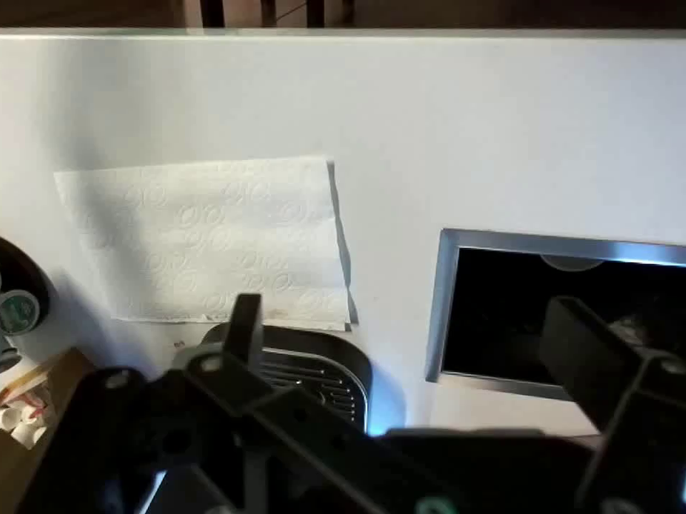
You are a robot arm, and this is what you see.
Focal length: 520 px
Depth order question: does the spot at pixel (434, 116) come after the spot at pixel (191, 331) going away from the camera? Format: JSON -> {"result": false}
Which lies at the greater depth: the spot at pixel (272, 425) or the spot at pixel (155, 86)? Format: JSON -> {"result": "spot at pixel (155, 86)"}
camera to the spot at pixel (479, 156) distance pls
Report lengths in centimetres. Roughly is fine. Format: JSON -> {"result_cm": 42}
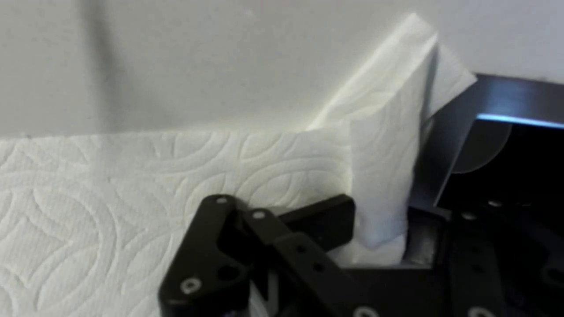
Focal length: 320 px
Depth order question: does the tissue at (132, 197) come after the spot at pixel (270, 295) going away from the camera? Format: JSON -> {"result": true}
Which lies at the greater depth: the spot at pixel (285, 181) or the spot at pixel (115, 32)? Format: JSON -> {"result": "spot at pixel (285, 181)"}
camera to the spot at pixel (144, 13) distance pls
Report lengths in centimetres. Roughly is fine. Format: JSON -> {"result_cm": 10}
